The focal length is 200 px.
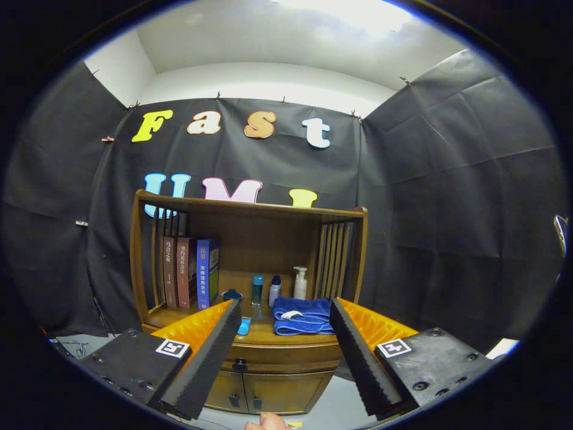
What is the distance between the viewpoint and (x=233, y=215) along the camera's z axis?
2.204ft

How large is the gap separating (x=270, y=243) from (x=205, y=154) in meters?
0.765

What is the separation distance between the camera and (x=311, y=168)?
1.145 meters

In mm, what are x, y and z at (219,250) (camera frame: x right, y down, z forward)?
(-254, 153, 703)

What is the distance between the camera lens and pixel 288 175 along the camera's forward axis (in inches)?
44.03

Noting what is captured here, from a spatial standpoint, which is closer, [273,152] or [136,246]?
[136,246]

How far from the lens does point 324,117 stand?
1225mm

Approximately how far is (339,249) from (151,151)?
1288mm

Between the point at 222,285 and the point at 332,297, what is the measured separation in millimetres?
419

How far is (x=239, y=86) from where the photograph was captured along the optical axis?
1.199 m

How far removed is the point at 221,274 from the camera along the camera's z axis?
2.281ft

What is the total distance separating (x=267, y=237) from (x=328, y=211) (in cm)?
36.5

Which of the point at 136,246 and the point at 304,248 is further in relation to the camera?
the point at 304,248

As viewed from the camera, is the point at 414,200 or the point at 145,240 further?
the point at 145,240

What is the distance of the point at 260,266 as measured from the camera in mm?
720

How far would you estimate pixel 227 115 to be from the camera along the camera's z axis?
1110mm

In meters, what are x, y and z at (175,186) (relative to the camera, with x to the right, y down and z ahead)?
(-0.654, -0.202, 1.010)
